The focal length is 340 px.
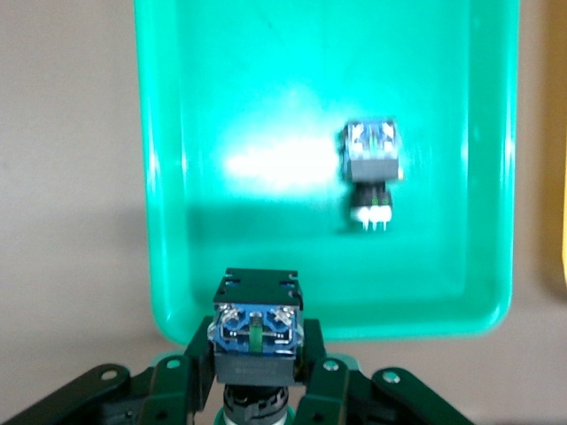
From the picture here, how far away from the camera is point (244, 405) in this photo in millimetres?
134

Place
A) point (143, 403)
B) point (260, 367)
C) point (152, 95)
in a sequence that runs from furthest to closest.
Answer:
point (152, 95) → point (260, 367) → point (143, 403)

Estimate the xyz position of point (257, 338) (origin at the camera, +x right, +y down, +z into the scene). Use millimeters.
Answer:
(-11, 48, 131)

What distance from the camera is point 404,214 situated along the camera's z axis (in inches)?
10.15

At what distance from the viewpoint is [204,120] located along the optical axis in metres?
0.25

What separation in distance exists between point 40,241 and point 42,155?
6.3cm

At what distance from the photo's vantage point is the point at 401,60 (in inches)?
9.79

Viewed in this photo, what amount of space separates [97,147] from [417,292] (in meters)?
0.26

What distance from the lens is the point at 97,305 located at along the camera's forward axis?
25.6 cm

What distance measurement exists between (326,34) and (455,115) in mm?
112

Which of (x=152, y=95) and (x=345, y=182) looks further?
(x=345, y=182)

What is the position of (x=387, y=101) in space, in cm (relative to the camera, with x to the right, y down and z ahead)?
(7.5, -8.3, 25.1)

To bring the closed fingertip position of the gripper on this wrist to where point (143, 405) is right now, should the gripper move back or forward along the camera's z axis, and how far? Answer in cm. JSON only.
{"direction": "back", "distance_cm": 7.2}

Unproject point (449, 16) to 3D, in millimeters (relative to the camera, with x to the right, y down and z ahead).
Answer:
(119, -144, 246)

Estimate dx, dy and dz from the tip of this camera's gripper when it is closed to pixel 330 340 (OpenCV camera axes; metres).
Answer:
(0.042, 0.030, 0.078)

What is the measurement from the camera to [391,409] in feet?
0.32

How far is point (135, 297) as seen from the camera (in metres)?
0.26

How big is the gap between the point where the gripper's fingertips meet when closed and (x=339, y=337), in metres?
0.09

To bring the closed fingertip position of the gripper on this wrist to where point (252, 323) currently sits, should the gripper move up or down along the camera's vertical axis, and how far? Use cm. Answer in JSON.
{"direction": "up", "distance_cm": 1.8}

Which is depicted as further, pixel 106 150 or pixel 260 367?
pixel 106 150

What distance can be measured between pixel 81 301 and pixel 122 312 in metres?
0.03

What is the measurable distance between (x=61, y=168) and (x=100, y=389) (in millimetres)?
201

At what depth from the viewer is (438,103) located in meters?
0.25

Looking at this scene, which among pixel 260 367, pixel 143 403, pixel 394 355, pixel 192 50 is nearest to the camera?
pixel 143 403

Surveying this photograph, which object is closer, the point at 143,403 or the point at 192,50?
the point at 143,403

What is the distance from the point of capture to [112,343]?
259 millimetres

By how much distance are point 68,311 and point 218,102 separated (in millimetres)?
193
